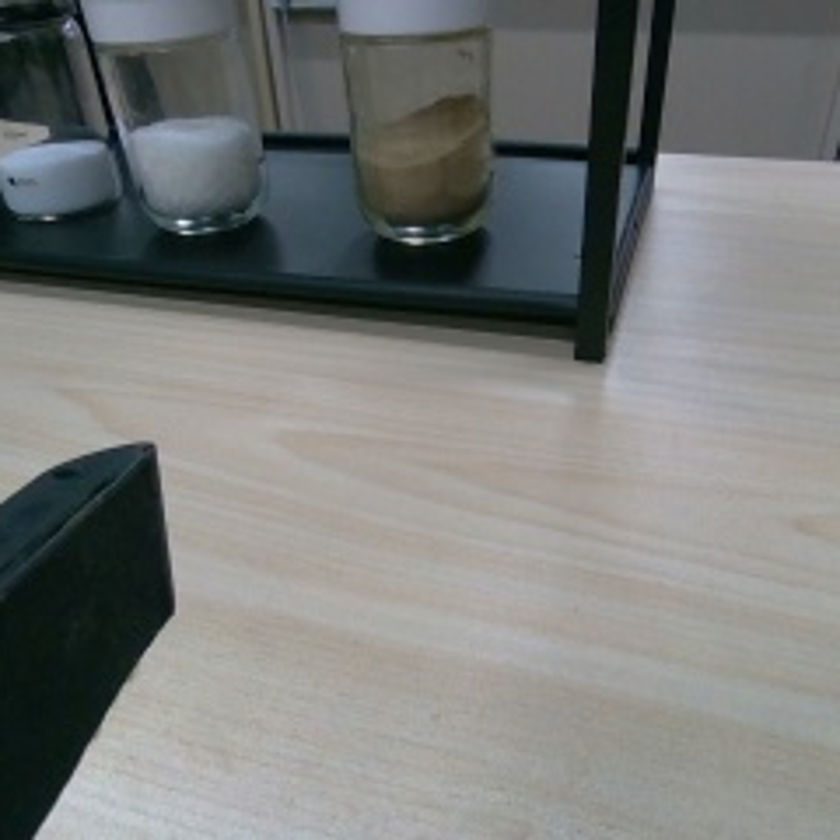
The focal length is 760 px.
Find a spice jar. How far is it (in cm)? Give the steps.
Location: (414, 43)
Edge pixels: (350, 123), (487, 119)
Apparent size = sqrt((487 - 350)^2 + (123 - 119)^2) = 137 px
Actual size: about 5.4 cm
Distance from the camera = focal length * actual size / apparent size = 760 * 5.4 / 137 = 30.0 cm
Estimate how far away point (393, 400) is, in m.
0.245
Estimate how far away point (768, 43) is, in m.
1.387
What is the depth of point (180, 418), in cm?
24.0
